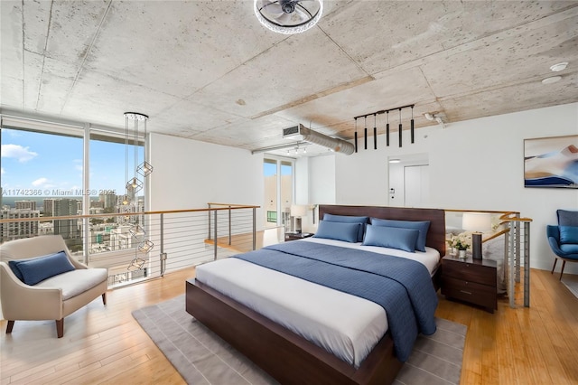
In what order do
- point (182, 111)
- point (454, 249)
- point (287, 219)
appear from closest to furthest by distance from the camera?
1. point (454, 249)
2. point (182, 111)
3. point (287, 219)

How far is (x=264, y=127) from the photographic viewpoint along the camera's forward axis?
4.71 m

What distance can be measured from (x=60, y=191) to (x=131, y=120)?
66.8 inches

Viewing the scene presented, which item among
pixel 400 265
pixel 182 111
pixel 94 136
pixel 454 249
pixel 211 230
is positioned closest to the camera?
pixel 400 265

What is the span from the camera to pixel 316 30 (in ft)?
6.40

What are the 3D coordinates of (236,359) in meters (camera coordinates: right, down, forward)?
(-0.43, 1.37, 1.96)

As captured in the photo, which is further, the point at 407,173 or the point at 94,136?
the point at 407,173

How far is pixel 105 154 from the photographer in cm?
471

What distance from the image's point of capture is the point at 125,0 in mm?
1647

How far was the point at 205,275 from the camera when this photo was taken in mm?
2506

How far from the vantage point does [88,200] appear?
4.41 m

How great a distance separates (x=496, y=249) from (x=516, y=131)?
2215 millimetres

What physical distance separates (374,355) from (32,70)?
407 centimetres

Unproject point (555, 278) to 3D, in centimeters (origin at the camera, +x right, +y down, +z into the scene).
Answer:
(392, 127, 352)

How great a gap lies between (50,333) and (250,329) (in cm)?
202

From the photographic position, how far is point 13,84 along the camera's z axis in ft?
9.31

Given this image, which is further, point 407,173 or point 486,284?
point 407,173

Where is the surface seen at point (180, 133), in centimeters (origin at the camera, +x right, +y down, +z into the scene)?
(-232, -126, 511)

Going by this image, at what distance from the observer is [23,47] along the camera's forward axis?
2.13m

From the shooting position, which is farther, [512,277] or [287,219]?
[287,219]

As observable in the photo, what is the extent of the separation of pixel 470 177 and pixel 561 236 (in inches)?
56.5

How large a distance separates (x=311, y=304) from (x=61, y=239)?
10.4 ft

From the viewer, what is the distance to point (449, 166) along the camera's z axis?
15.2 ft
